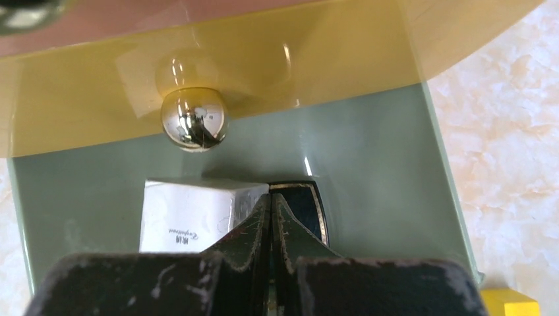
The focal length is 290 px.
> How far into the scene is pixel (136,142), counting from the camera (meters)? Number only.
0.189
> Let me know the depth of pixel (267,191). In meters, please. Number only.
0.186
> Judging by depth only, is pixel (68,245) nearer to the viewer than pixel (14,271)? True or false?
true
